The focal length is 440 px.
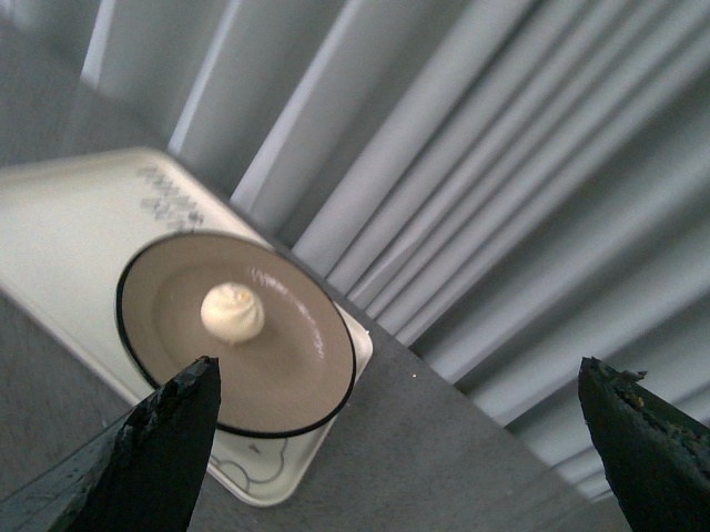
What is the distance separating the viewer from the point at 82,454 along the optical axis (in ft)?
0.221

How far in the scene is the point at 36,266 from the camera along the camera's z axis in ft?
1.142

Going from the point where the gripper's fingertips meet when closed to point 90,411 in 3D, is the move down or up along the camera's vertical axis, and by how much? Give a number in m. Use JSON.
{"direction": "down", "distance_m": 0.075}

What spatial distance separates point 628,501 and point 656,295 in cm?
49.2

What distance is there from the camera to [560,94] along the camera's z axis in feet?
1.381

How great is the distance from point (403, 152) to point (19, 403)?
403 mm

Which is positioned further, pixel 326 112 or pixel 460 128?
pixel 326 112

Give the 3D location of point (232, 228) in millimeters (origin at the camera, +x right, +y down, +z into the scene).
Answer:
(-152, -53, 544)

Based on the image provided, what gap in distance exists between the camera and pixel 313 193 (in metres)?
0.579

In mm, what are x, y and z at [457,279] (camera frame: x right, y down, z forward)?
(121, 10, 523)

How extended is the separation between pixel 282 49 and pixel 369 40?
0.395ft

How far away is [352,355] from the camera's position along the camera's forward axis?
1.441 feet

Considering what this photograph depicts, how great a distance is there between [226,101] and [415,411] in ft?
1.468

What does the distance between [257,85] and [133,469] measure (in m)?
0.549

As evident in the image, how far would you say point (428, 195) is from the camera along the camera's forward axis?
49.4cm

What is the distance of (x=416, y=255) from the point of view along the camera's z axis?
1.732 ft

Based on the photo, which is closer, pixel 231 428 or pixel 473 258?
pixel 231 428

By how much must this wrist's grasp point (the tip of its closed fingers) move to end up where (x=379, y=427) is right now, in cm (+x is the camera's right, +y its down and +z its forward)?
(1.8, 14.5, 37.4)

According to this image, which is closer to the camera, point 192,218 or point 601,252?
point 601,252

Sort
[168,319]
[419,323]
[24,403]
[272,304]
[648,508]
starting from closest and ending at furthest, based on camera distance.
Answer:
[648,508] → [24,403] → [168,319] → [272,304] → [419,323]

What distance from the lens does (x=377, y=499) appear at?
408 millimetres

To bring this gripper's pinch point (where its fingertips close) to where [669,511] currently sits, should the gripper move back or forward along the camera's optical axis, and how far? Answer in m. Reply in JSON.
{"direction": "back", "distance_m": 0.027}

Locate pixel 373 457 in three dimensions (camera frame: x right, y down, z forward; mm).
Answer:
(18, 186, 440)

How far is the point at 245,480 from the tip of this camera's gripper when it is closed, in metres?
0.288

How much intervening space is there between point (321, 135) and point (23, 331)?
0.350 metres

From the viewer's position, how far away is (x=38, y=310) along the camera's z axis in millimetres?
323

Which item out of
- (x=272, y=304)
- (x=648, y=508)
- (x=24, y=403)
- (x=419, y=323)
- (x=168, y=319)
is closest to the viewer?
(x=648, y=508)
